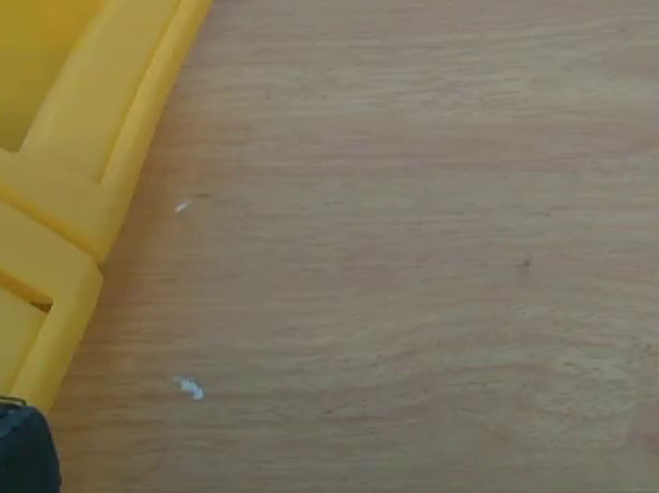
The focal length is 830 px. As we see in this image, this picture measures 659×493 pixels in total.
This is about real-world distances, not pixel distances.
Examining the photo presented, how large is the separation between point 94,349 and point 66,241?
3.7 centimetres

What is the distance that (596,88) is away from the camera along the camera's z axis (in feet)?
0.877

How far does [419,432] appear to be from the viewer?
19.8cm

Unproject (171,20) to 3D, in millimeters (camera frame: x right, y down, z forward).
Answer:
(-48, -69, 255)

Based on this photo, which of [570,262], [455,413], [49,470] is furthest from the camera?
[570,262]

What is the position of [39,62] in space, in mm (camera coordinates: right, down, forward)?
(-99, -64, 295)

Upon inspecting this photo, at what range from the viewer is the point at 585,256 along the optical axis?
22.4 centimetres

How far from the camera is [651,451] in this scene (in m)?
0.188

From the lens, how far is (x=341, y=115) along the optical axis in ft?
0.887

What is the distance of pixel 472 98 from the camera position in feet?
0.886

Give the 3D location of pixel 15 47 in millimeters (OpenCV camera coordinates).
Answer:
(-107, -69, 296)

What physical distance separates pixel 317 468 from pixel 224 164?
0.104 metres

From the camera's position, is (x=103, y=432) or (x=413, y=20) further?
(x=413, y=20)

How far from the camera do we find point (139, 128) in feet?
0.751

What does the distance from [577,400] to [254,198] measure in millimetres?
110

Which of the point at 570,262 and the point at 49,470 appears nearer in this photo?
the point at 49,470

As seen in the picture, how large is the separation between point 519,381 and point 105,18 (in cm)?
15.2

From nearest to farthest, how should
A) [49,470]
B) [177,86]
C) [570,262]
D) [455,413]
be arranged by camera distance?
[49,470] → [455,413] → [570,262] → [177,86]

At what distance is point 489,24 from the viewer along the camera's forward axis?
0.295 metres

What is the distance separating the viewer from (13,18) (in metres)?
0.289

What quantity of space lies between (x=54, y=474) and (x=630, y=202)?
181 mm

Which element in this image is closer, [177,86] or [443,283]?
[443,283]

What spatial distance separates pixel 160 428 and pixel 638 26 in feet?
0.689
